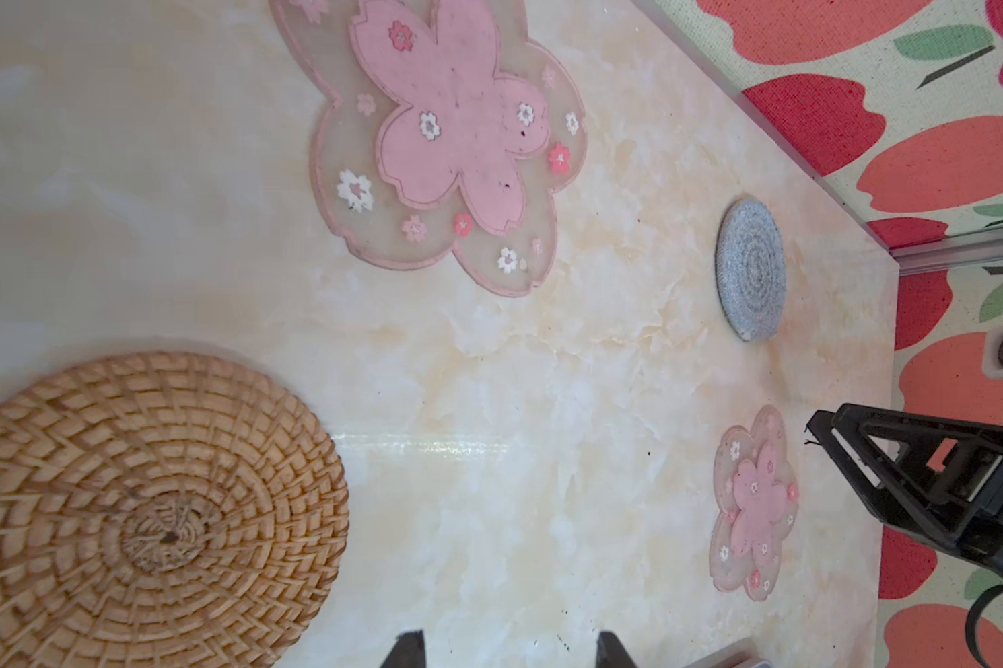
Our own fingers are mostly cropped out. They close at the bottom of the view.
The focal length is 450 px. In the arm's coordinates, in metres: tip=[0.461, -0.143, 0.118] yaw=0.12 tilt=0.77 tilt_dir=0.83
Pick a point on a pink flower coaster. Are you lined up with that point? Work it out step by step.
Pink flower coaster: pixel (448, 144)
Spot straight below the gripper: (350, 539)
Error right in the picture ≈ 0.043 m
Error up in the picture ≈ 0.154 m
Picture right, in the arm's axes = (cos(yaw), sin(yaw)) = (cos(0.12), sin(0.12)) = (0.993, 0.120)
Picture up, in the arm's axes = (-sin(yaw), cos(yaw)) = (-0.120, 0.993)
Move = error right * picture right + error up * picture up = 0.043 * (0.993, 0.120) + 0.154 * (-0.120, 0.993) = (0.024, 0.158) m
Goal = tip + move = (0.461, -0.143) + (0.024, 0.158) = (0.485, 0.015) m
Length of the move = sqrt(0.024^2 + 0.158^2) = 0.160 m
Lined up (within 0.02 m)? 0.160 >= 0.02, so no
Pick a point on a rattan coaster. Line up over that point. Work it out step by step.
Rattan coaster: pixel (130, 533)
Spot straight below the gripper: (350, 539)
Error right in the picture ≈ -0.065 m
Error up in the picture ≈ 0.013 m
Picture right, in the arm's axes = (cos(yaw), sin(yaw)) = (cos(0.12), sin(0.12)) = (0.993, 0.120)
Picture up, in the arm's axes = (-sin(yaw), cos(yaw)) = (-0.120, 0.993)
Move = error right * picture right + error up * picture up = -0.065 * (0.993, 0.120) + 0.013 * (-0.120, 0.993) = (-0.066, 0.005) m
Goal = tip + move = (0.461, -0.143) + (-0.066, 0.005) = (0.395, -0.138) m
Length of the move = sqrt((-0.066)^2 + 0.005^2) = 0.066 m
Lined up before the move (within 0.02 m)? 0.066 >= 0.02, so no
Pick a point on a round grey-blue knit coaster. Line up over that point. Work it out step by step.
Round grey-blue knit coaster: pixel (749, 242)
Spot straight below the gripper: (350, 539)
Error right in the picture ≈ 0.307 m
Error up in the picture ≈ 0.163 m
Picture right, in the arm's axes = (cos(yaw), sin(yaw)) = (cos(0.12), sin(0.12)) = (0.993, 0.120)
Picture up, in the arm's axes = (-sin(yaw), cos(yaw)) = (-0.120, 0.993)
Move = error right * picture right + error up * picture up = 0.307 * (0.993, 0.120) + 0.163 * (-0.120, 0.993) = (0.285, 0.199) m
Goal = tip + move = (0.461, -0.143) + (0.285, 0.199) = (0.746, 0.056) m
Length of the move = sqrt(0.285^2 + 0.199^2) = 0.348 m
Lined up before the move (within 0.02 m)? 0.348 >= 0.02, so no
